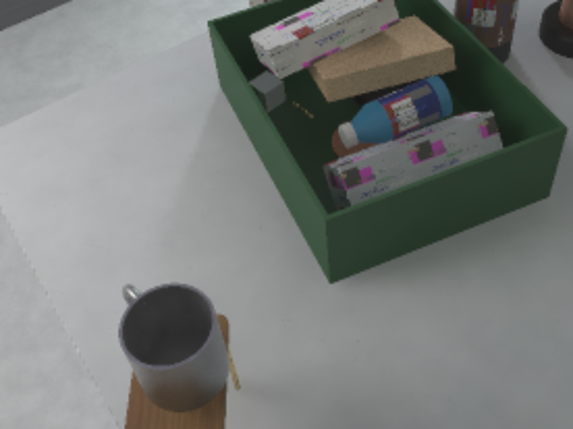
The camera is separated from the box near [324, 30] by 924mm.
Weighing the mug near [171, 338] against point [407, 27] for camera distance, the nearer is the mug near [171, 338].
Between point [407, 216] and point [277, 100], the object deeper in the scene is point [277, 100].
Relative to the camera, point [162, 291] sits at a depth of 637mm.
